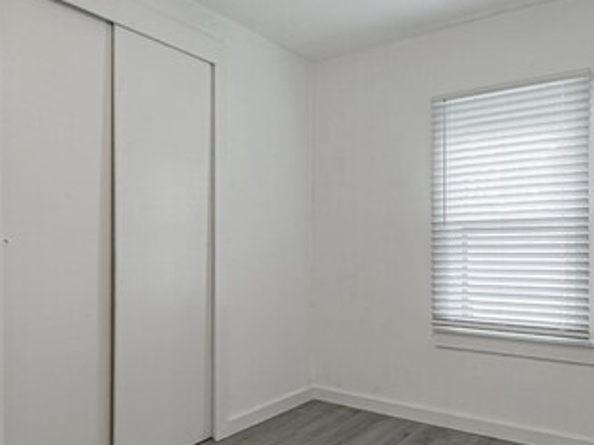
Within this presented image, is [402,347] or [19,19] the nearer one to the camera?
[19,19]

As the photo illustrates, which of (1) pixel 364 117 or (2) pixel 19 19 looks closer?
(2) pixel 19 19

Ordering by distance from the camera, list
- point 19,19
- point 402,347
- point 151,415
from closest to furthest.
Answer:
point 19,19 < point 151,415 < point 402,347

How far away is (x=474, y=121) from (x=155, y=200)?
205cm

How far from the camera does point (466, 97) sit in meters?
3.18

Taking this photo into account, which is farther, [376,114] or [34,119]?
[376,114]

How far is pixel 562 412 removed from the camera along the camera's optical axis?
2705 mm

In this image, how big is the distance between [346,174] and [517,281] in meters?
1.51

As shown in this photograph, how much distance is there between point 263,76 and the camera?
3.64 metres

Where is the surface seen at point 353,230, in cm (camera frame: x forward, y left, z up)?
(373, -46, -7)

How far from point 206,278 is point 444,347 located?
1.65 metres

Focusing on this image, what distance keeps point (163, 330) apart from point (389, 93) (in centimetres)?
224

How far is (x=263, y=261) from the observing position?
357 cm

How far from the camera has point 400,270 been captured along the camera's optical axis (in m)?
3.47

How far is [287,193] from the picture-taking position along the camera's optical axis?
3797 mm

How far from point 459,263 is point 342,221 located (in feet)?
3.27

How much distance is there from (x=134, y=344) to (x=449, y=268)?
2.01m

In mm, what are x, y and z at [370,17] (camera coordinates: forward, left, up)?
(3204, -500, 1327)

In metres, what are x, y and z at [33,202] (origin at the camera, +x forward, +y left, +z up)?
(2.41, 1.19, 0.08)

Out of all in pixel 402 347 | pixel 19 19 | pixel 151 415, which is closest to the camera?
pixel 19 19

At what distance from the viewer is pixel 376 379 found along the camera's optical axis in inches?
139

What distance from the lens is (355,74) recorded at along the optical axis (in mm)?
3767

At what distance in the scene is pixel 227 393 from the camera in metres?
3.19
